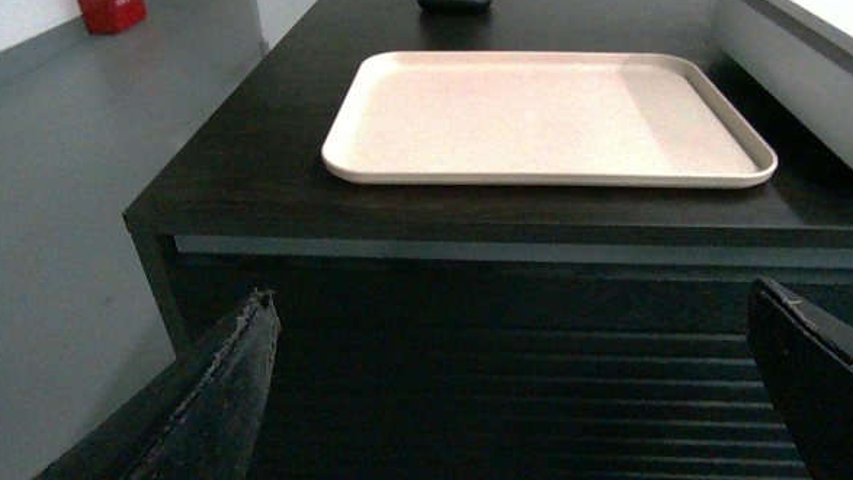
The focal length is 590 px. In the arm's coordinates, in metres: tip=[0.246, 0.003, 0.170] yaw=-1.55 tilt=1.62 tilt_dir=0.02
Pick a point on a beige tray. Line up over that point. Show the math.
Beige tray: pixel (554, 118)
Going straight down, the gripper lands: below the picture
Offset right in the picture ≈ 0.071 m
Offset up in the picture ≈ 0.355 m
Picture right, in the arm's axes = (cos(yaw), sin(yaw)) = (cos(-1.55), sin(-1.55)) = (0.021, -1.000)
Picture up, in the arm's axes = (-sin(yaw), cos(yaw)) = (1.000, 0.021)
Move = offset right * picture right + offset up * picture up = 0.071 * (0.021, -1.000) + 0.355 * (1.000, 0.021) = (0.356, -0.064) m
Target = tip + move = (0.246, 0.003) + (0.356, -0.064) = (0.602, -0.061) m
Distance to move = sqrt(0.356^2 + (-0.064)^2) = 0.362 m
Lined up before moving (within 0.02 m)? 0.362 >= 0.02, so no
